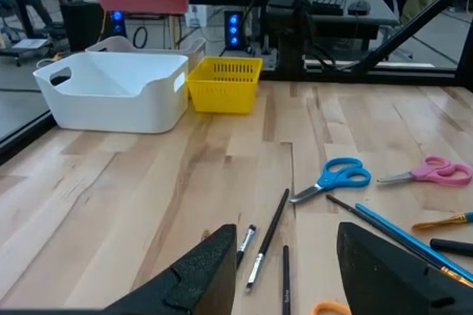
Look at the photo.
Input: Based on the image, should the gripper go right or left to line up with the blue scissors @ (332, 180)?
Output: Right.
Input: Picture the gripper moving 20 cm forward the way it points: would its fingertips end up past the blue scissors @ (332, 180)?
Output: No.
